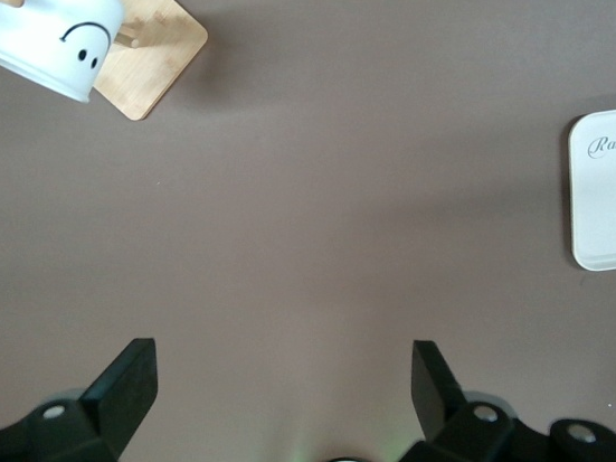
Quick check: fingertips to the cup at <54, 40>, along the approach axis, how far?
~15.7 cm
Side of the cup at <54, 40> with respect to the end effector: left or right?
left
